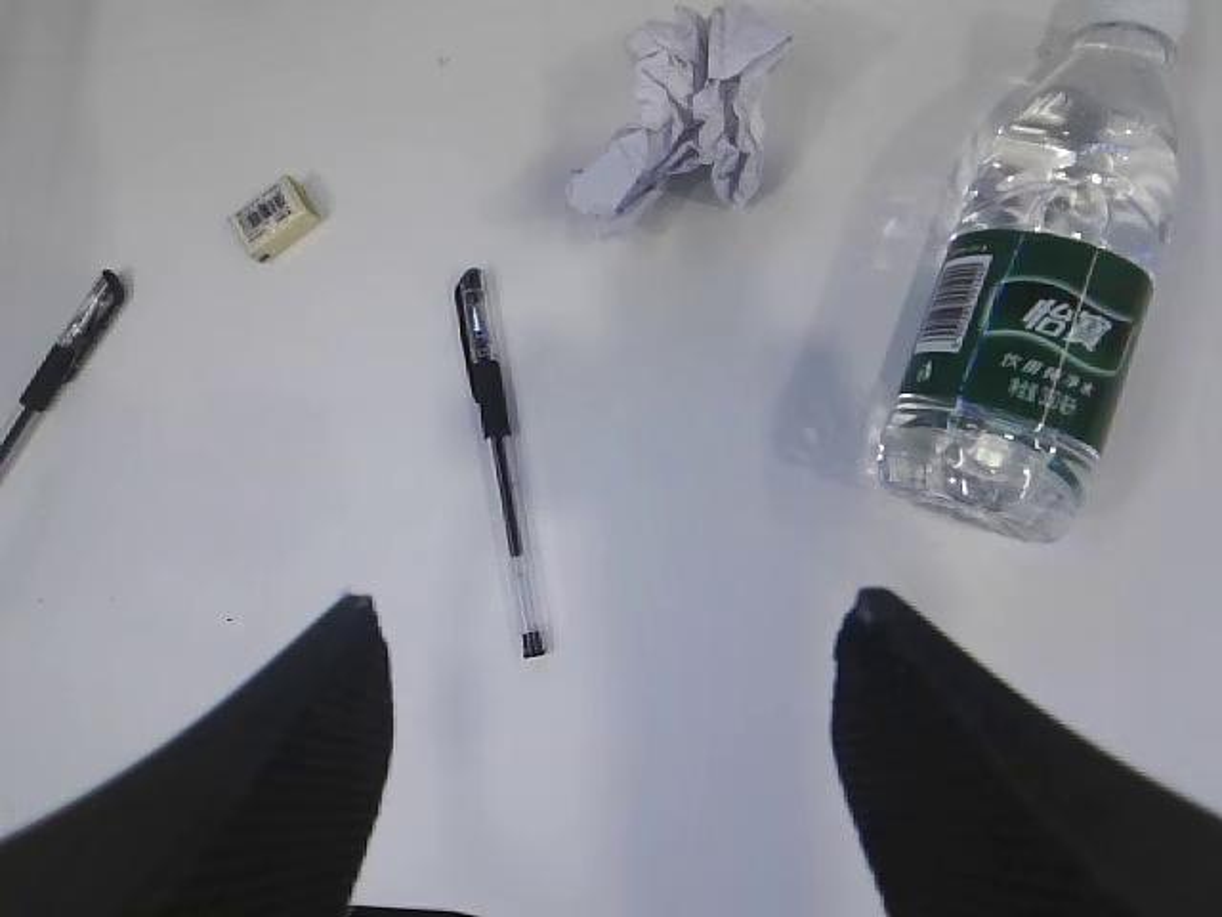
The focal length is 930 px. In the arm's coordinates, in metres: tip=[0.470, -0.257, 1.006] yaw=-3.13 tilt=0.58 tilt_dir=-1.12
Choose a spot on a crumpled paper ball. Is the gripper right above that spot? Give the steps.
Crumpled paper ball: at (688, 113)
Going straight down, the gripper lands at: (761, 548)
Gap right in the picture ≈ -0.019 m
Gap up in the picture ≈ 0.148 m
Picture right, in the arm's axes = (cos(yaw), sin(yaw)) = (cos(-3.13), sin(-3.13)) = (-1.000, -0.012)
Picture up, in the arm's axes = (-sin(yaw), cos(yaw)) = (0.012, -1.000)
Move = gap right * picture right + gap up * picture up = -0.019 * (-1.000, -0.012) + 0.148 * (0.012, -1.000) = (0.021, -0.148) m
New position = tip + move = (0.470, -0.257) + (0.021, -0.148) = (0.491, -0.405) m
Length of the move = sqrt(0.021^2 + (-0.148)^2) = 0.149 m
Lined up (within 0.02 m)? 0.149 >= 0.02, so no
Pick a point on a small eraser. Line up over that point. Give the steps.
Small eraser: at (270, 214)
Going straight down, the gripper lands at: (761, 548)
Gap right in the picture ≈ -0.200 m
Gap up in the picture ≈ 0.137 m
Picture right, in the arm's axes = (cos(yaw), sin(yaw)) = (cos(-3.13), sin(-3.13)) = (-1.000, -0.012)
Picture up, in the arm's axes = (-sin(yaw), cos(yaw)) = (0.012, -1.000)
Move = gap right * picture right + gap up * picture up = -0.200 * (-1.000, -0.012) + 0.137 * (0.012, -1.000) = (0.202, -0.135) m
New position = tip + move = (0.470, -0.257) + (0.202, -0.135) = (0.672, -0.392) m
Length of the move = sqrt(0.202^2 + (-0.135)^2) = 0.243 m
Lined up before the move (within 0.02 m)? 0.243 >= 0.02, so no
